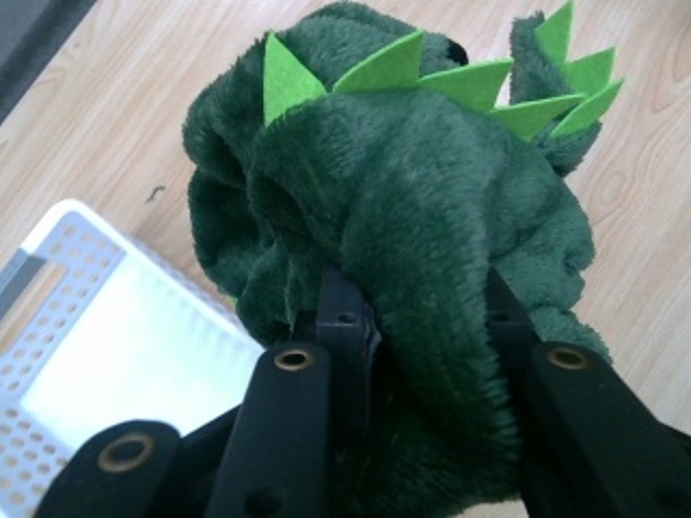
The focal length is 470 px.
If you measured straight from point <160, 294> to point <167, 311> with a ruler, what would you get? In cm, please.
About 1.5 cm apart.
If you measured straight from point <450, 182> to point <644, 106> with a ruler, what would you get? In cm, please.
About 33.1 cm apart.
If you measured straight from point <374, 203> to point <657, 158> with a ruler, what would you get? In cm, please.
About 32.5 cm apart.
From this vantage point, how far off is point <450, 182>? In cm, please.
Roughly 7.6 cm.
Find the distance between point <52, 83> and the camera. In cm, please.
About 41.9 cm from the camera.
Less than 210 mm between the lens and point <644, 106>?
No
